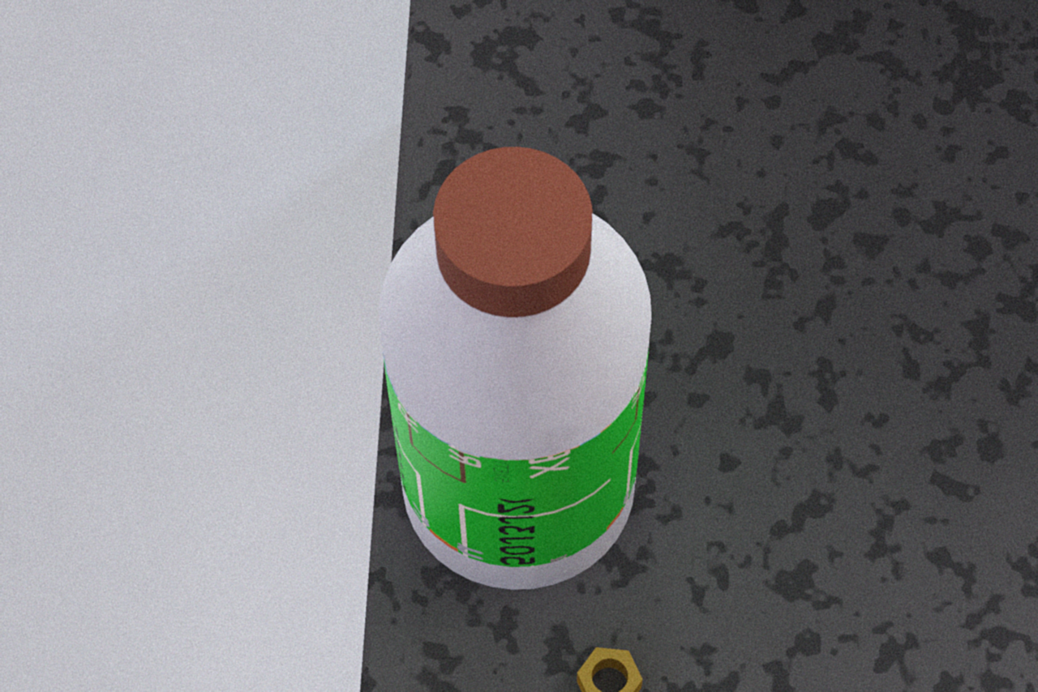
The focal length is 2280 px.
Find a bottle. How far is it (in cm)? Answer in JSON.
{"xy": [516, 372], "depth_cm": 44.4}
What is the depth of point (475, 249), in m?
0.426
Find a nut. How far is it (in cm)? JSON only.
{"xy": [612, 661], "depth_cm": 52.0}
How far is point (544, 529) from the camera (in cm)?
50.0
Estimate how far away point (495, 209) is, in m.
0.430
